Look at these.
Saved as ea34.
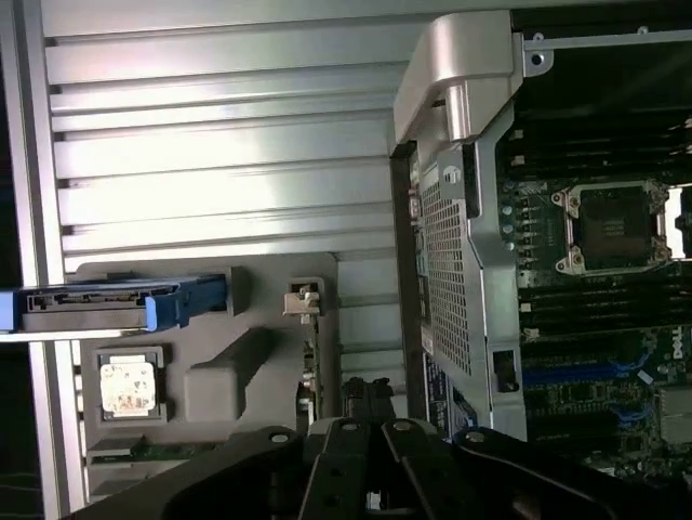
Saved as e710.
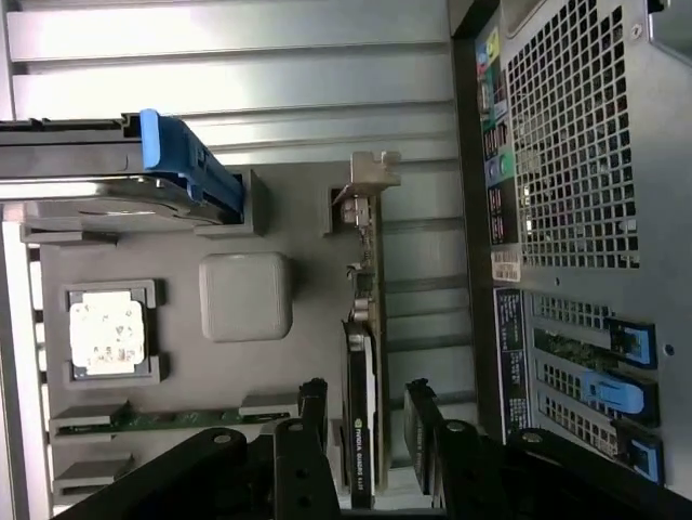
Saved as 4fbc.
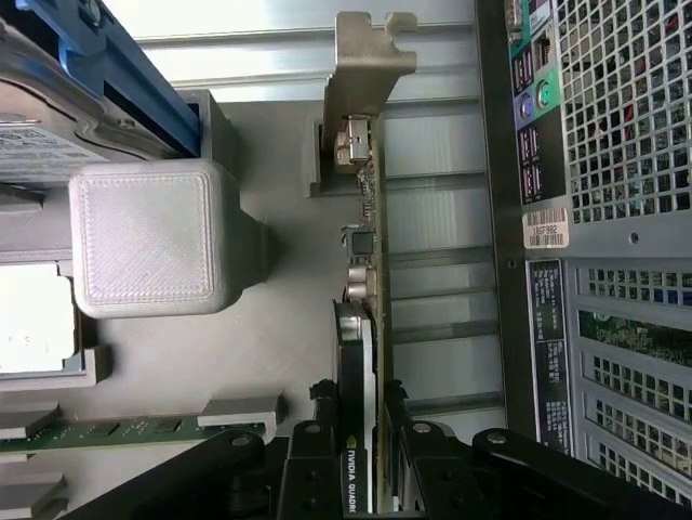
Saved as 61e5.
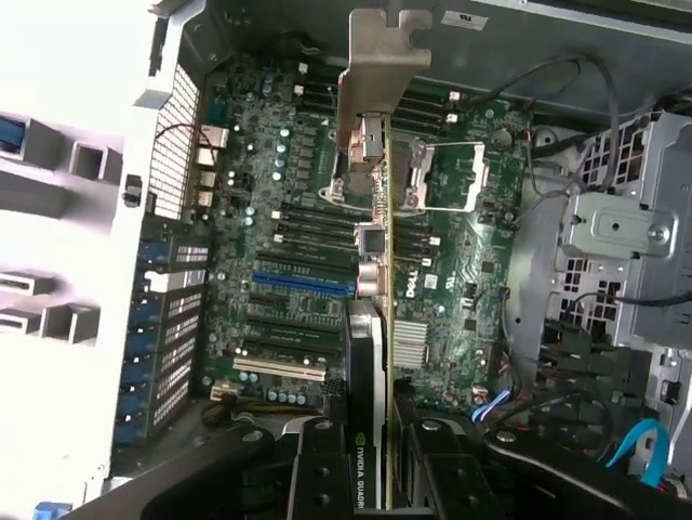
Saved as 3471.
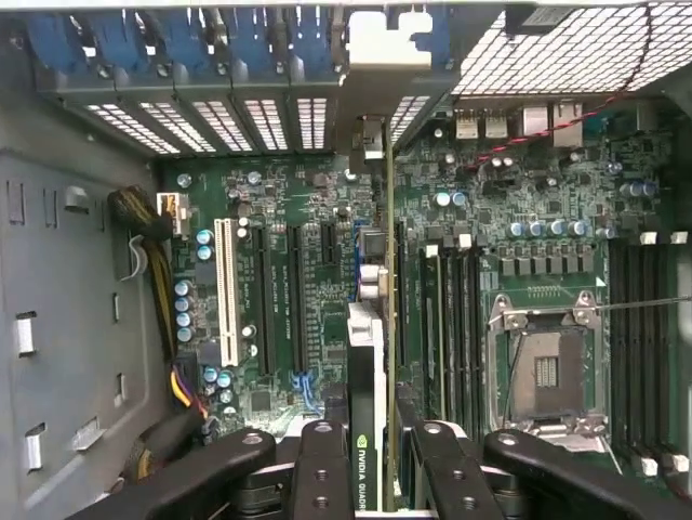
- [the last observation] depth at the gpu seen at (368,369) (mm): 135
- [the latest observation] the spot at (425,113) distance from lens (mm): 193
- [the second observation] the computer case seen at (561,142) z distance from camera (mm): 188
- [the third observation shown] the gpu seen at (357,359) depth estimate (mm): 142
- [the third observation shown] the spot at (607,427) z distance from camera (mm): 193
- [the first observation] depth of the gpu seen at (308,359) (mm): 291
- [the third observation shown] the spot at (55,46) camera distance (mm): 83
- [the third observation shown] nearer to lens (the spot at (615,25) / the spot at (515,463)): spot at (515,463)
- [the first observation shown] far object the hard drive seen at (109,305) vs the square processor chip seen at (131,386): square processor chip
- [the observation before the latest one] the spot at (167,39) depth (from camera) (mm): 265
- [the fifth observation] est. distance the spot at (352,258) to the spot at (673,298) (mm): 212
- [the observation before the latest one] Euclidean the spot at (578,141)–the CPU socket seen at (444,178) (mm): 150
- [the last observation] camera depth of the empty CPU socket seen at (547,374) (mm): 273
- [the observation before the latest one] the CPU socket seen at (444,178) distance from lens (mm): 412
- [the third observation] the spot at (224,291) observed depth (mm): 80
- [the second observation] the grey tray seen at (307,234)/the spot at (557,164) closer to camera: spot at (557,164)
